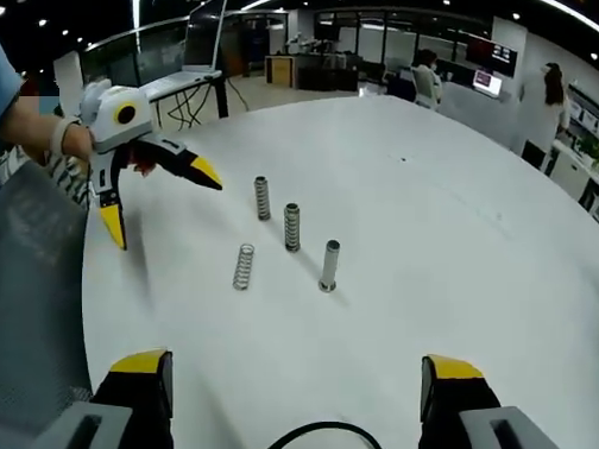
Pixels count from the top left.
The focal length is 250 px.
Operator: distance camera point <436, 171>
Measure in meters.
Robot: 0.442m
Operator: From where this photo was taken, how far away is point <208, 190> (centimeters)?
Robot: 37.5cm
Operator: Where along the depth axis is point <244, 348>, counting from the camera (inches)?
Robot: 7.5in
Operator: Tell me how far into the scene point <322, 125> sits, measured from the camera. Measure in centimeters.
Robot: 60.6cm
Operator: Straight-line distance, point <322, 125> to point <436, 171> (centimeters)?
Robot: 30.5cm
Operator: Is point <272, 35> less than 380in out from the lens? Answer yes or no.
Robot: yes
